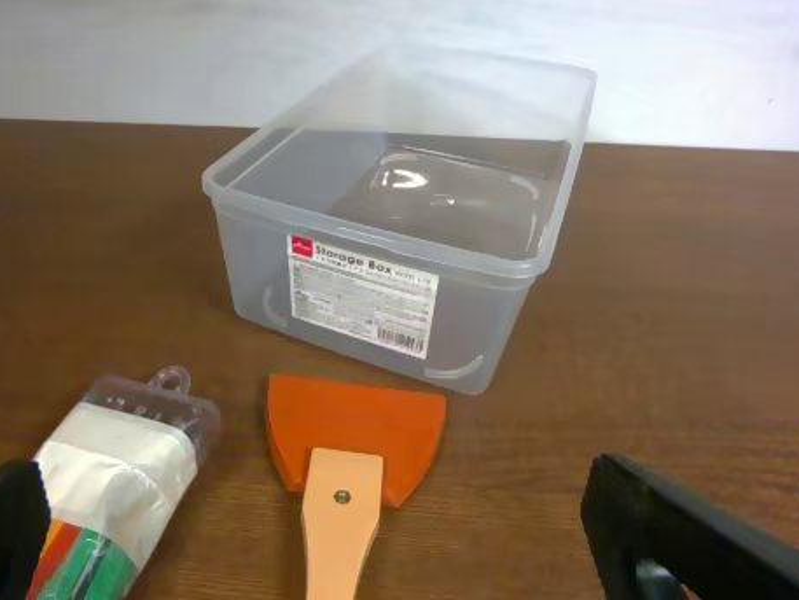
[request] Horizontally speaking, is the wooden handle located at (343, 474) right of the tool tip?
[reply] yes
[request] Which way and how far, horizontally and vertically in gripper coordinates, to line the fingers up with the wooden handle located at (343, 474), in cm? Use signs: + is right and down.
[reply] [1.1, 11.7]
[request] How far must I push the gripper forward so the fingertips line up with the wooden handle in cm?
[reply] 12.2
